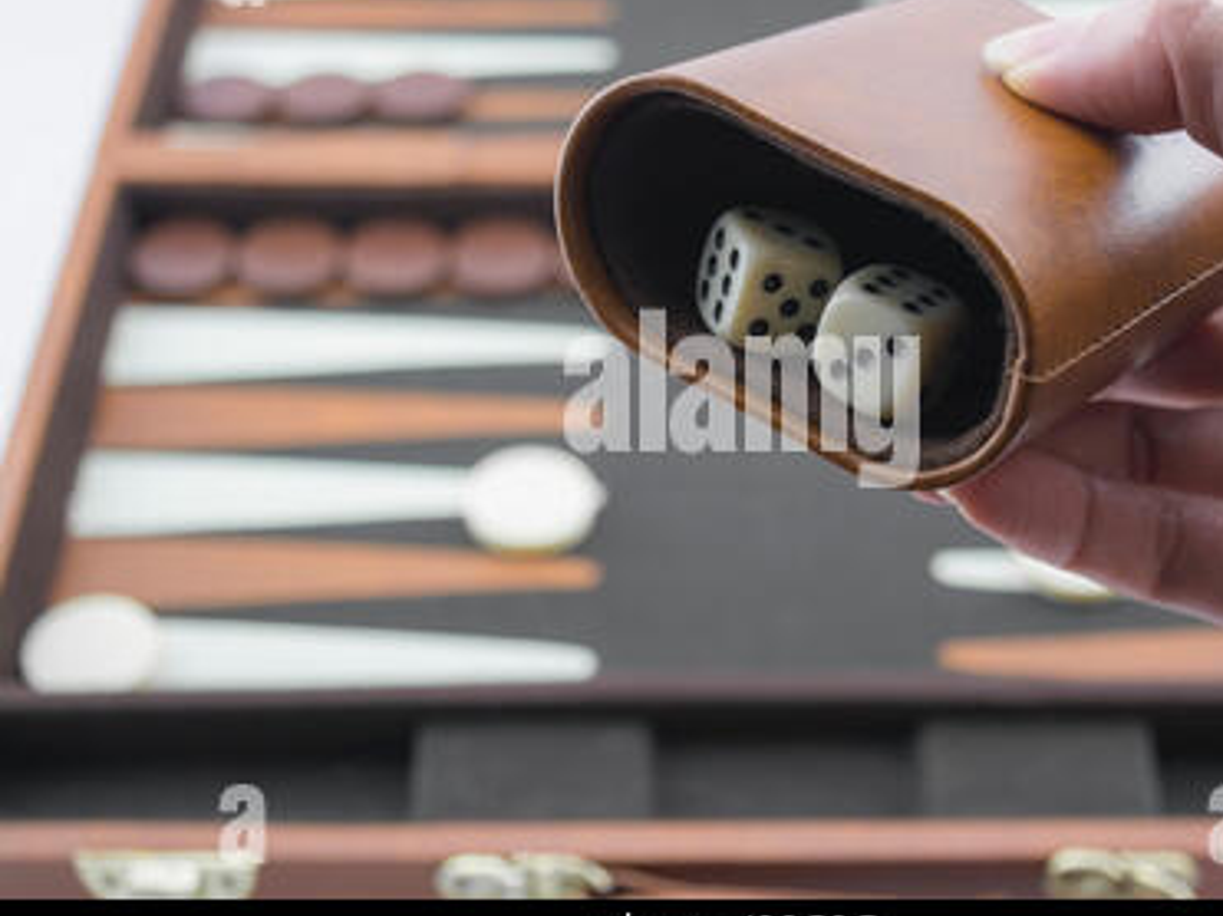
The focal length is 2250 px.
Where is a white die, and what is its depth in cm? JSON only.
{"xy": [888, 341], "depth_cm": 31.2}
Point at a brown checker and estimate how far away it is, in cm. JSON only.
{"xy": [506, 258], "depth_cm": 53.6}
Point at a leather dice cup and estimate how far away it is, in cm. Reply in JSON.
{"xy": [914, 199], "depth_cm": 29.6}
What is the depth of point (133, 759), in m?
0.433
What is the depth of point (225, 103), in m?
0.567
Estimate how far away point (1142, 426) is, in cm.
37.5
